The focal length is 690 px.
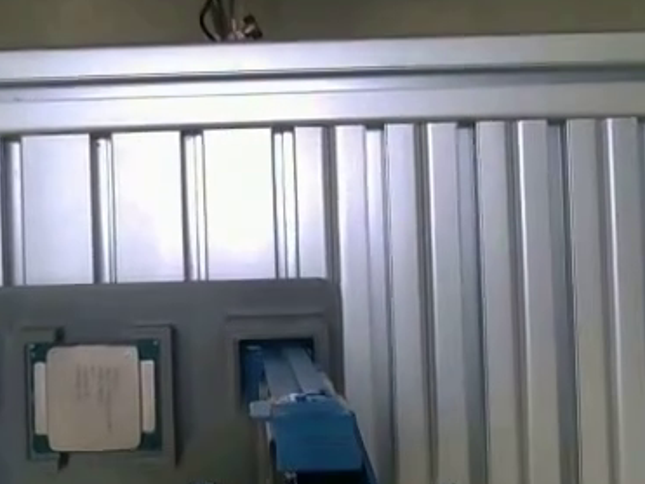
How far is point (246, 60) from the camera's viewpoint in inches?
11.58

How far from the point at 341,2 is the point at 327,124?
0.904 metres

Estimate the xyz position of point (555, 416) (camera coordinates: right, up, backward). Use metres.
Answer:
(0.100, -0.075, -0.303)

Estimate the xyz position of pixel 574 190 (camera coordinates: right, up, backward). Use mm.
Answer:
(110, 23, -308)

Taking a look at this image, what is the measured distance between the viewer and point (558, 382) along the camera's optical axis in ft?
0.998

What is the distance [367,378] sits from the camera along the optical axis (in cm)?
29.6

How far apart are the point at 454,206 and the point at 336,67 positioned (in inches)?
3.12

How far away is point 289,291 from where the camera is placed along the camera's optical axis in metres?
0.287

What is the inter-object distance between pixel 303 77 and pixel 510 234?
0.113 meters

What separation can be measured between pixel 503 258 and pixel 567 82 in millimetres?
83

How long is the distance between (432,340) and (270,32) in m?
0.918

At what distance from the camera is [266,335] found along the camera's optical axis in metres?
0.252

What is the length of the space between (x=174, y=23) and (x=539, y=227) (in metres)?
0.953

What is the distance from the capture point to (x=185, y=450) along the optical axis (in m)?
0.280

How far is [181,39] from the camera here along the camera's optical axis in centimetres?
112.0

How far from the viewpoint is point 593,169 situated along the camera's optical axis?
30.9 cm

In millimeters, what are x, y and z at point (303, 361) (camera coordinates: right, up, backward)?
(-6, -38, -221)

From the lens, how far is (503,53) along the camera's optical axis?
0.999ft

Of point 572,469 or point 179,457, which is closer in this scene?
point 179,457
